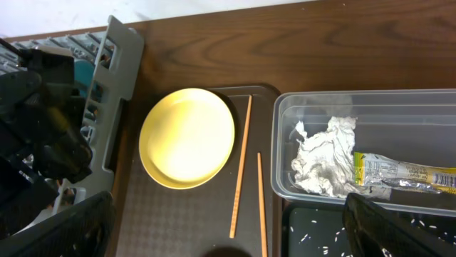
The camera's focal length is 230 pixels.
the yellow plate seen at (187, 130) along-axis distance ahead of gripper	12.7 in
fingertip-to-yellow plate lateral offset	Left by 2.9 in
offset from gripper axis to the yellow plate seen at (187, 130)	Left by 2.9 in, down by 4.6 in
